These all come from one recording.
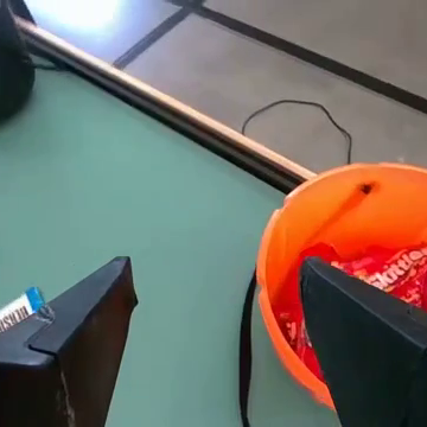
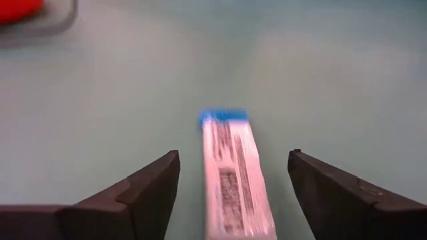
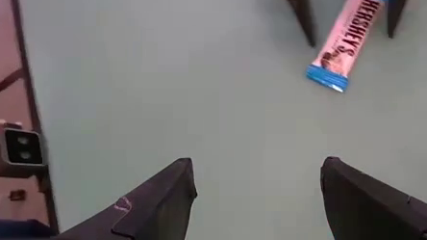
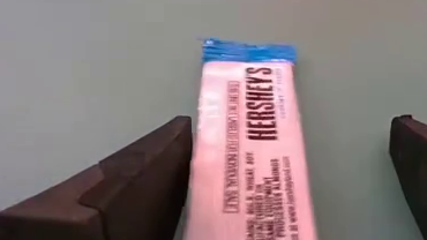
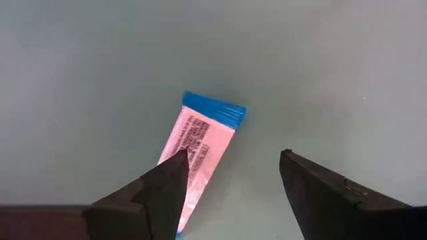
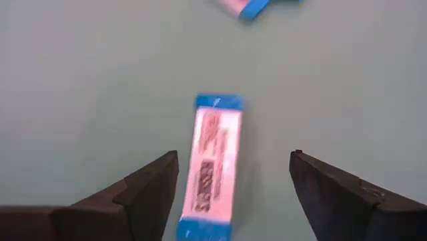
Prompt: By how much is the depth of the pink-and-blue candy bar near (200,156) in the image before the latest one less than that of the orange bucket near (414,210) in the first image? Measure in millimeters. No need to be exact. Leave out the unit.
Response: 198

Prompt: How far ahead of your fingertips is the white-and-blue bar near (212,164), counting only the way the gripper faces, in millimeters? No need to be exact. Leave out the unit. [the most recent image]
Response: 26

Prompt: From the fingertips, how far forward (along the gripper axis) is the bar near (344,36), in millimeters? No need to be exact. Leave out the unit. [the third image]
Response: 179

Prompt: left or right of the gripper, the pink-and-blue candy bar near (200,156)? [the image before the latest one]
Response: left

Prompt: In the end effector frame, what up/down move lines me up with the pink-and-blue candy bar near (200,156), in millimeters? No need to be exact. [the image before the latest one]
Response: up by 4

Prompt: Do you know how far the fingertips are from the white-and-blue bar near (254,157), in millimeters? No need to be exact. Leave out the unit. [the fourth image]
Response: 18

